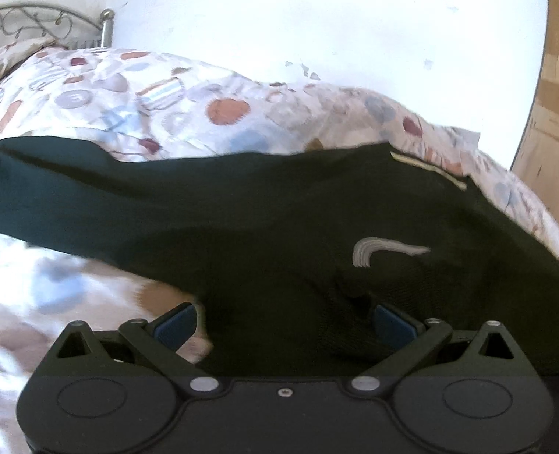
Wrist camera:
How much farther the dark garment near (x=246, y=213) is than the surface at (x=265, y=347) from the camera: 8.8 centimetres.
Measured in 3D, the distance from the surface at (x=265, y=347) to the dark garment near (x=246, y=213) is 12.5 centimetres.
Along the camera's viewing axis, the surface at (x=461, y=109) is 98.3 centimetres out.
